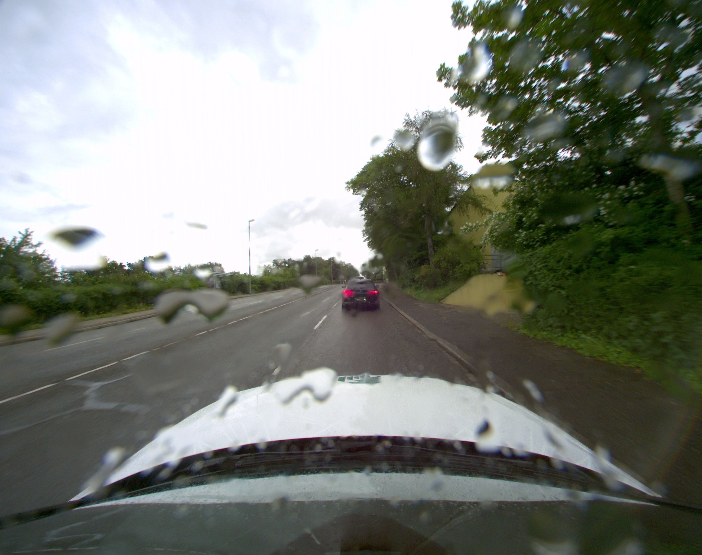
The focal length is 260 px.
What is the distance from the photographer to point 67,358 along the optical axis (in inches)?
221

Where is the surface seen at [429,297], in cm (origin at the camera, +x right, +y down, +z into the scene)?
(416, 118, 1486)

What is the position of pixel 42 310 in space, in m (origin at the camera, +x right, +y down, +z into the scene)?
(-13.76, 1.48, 11.53)

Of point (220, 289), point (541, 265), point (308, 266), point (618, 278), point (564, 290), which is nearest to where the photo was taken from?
point (618, 278)

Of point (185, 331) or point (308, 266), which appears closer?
point (185, 331)

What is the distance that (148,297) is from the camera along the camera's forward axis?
1910 cm

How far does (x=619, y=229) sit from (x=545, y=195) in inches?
66.3

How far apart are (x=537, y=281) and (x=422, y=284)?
46.1ft

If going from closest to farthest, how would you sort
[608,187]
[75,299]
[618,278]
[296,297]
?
[618,278]
[608,187]
[75,299]
[296,297]

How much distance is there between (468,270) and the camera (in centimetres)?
1506

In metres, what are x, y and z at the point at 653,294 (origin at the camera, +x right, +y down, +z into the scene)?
(4.05, 0.25, 3.58)

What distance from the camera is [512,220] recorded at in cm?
676

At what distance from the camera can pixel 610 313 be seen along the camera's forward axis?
4195 millimetres

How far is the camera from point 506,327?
681cm

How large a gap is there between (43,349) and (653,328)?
12.6 m

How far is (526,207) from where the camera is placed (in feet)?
23.9

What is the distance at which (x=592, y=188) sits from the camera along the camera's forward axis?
565 centimetres

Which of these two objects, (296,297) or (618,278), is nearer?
(618,278)

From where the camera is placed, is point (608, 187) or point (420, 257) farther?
point (420, 257)

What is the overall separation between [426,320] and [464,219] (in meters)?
18.0

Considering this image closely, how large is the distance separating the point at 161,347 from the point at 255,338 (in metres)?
2.10

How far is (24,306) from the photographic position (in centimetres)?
1094

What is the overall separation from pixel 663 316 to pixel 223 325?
34.6 ft
